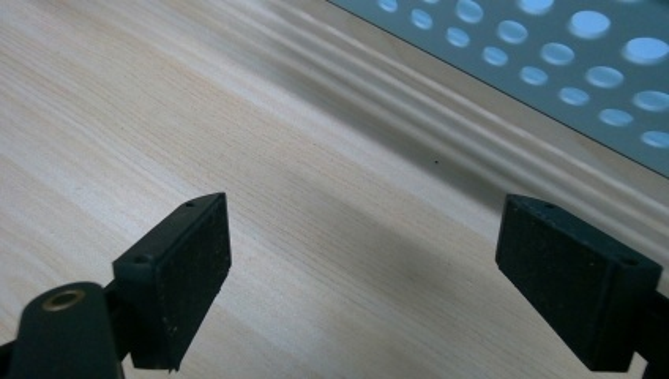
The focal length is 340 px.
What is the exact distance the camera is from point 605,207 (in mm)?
135

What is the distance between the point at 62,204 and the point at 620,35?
21.6cm

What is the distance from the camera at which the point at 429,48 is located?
0.469 ft

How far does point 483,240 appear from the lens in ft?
0.450

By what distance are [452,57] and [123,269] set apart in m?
0.136

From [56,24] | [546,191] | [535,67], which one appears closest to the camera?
[535,67]

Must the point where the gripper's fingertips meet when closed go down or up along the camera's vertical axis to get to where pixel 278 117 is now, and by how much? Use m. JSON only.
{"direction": "up", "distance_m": 0.038}

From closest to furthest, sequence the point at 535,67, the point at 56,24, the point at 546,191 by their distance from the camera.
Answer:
the point at 535,67 → the point at 546,191 → the point at 56,24

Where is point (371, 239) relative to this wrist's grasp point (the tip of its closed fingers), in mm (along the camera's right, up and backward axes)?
(7, -14, -29)

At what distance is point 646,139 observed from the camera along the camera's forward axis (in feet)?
0.388

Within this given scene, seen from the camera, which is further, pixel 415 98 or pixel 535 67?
pixel 415 98

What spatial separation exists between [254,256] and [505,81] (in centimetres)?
12.4

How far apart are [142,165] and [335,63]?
99mm

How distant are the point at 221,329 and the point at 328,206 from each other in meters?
0.068

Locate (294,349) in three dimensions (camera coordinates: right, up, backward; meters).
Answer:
(-0.016, -0.065, -0.139)

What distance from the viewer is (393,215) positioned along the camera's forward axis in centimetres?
14.2

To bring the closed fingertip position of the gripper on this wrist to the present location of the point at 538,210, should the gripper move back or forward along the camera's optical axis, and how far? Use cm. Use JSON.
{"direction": "back", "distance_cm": 3.0}

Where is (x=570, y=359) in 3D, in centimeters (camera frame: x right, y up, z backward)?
(8.9, -6.4, -12.9)

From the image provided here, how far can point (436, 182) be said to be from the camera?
0.142m

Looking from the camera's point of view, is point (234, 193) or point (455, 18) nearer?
point (455, 18)

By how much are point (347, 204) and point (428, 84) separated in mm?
63

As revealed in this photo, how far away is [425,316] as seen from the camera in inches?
5.34

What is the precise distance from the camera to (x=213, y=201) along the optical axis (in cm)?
8.5

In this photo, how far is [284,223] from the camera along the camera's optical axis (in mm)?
146

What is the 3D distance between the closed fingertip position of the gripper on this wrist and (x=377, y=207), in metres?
0.032

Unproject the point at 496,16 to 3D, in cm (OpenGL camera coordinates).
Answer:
(5.0, 5.3, -10.5)

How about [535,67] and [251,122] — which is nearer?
[535,67]
